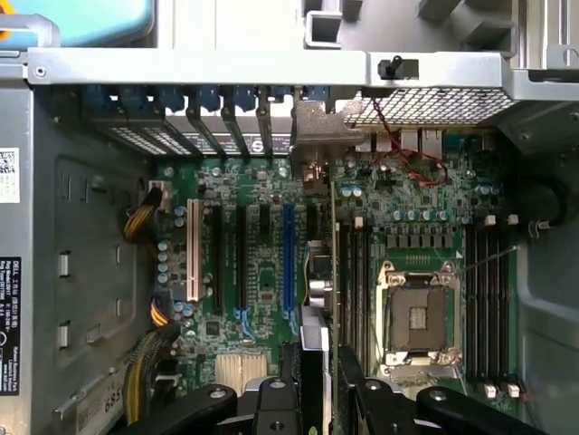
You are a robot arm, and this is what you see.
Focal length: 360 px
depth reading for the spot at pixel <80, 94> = 197 millimetres
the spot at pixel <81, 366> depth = 208 millimetres
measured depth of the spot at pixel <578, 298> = 255 millimetres
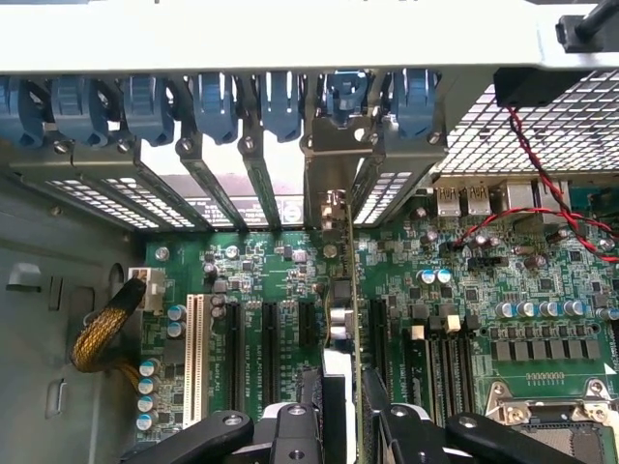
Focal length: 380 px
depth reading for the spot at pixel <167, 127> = 117 millimetres
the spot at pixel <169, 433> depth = 206 millimetres
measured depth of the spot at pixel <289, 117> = 115 millimetres
